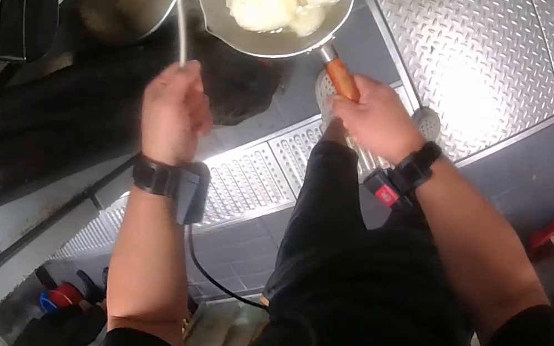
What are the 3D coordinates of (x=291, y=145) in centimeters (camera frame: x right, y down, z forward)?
(5.5, -10.9, 135.2)

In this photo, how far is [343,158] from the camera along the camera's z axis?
0.854 m

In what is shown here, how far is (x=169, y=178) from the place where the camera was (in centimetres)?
37.1

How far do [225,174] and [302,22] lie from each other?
3.569 ft

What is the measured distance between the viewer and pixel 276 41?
457mm

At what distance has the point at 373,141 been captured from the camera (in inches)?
15.31

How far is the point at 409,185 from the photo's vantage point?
0.381 m

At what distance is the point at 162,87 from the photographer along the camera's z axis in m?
0.352

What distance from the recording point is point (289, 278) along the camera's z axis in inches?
24.65

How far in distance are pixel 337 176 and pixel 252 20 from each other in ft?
1.489

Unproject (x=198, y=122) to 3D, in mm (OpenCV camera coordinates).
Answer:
(-93, -58, 395)

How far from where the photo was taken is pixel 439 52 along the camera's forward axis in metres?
1.051

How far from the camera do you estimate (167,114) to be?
0.344 m

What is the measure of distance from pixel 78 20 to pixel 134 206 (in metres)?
0.369

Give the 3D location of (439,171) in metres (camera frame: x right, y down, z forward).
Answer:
(0.182, 0.004, 0.357)

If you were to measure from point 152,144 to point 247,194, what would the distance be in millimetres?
1152

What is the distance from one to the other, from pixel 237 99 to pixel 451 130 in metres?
0.825
